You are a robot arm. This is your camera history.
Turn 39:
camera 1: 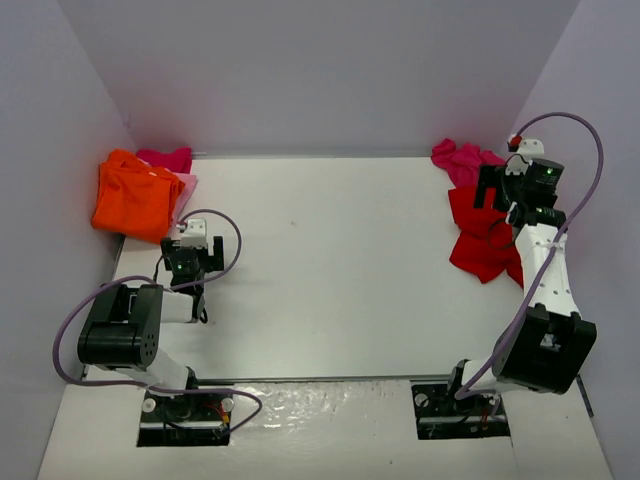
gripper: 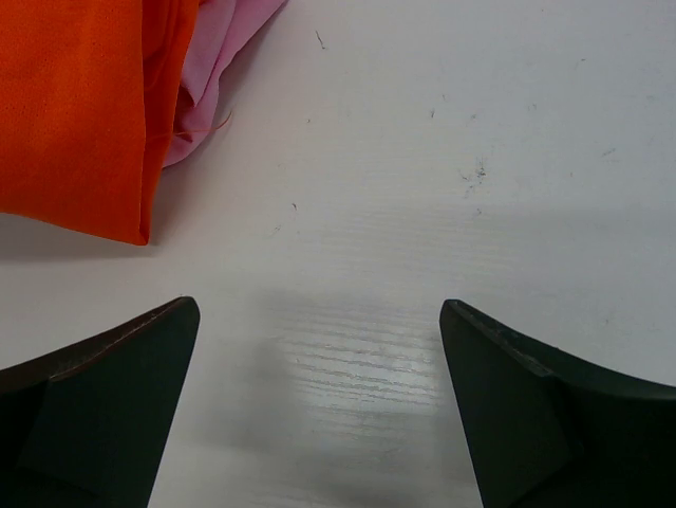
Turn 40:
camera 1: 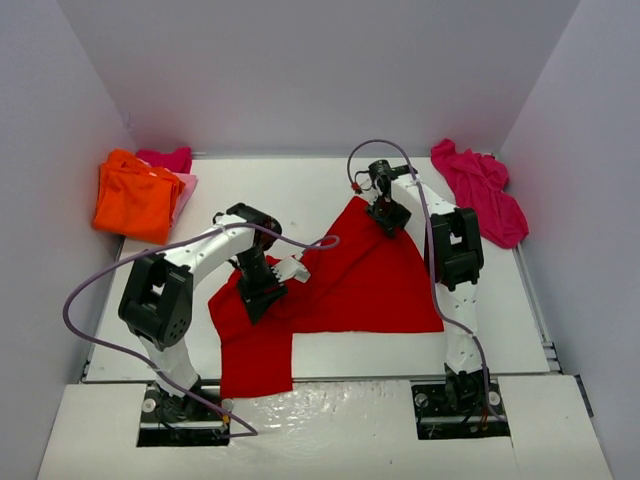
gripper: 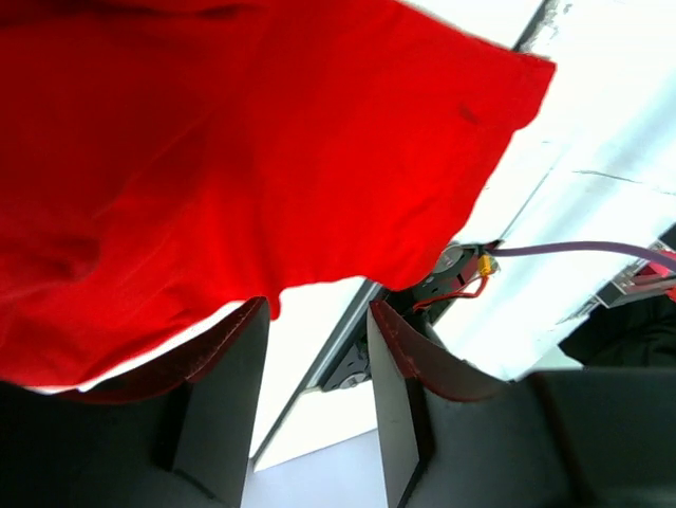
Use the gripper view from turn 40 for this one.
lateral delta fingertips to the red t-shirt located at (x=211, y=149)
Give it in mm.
Left by 46 millimeters.
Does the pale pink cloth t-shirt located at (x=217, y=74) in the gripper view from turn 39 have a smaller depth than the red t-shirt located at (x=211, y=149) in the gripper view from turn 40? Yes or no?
No.
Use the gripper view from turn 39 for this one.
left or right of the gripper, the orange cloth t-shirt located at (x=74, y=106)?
Left.
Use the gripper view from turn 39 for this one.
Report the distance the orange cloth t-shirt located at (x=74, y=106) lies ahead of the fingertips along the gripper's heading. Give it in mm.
About 72 millimeters.
